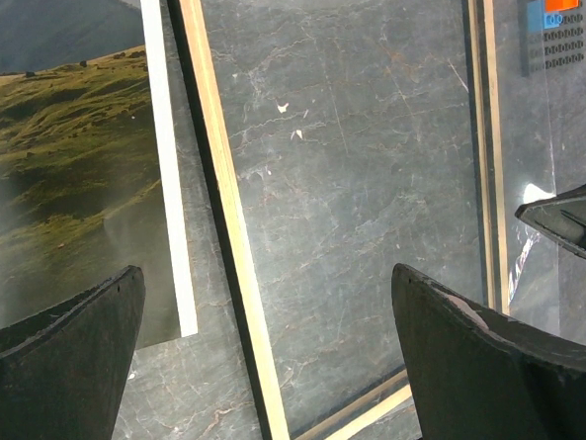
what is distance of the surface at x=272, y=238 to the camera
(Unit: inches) approx. 14 in
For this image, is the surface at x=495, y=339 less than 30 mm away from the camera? no
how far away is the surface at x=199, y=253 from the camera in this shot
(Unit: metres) approx. 0.31 m
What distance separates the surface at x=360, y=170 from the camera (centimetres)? approx. 39 cm
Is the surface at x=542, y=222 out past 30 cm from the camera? yes
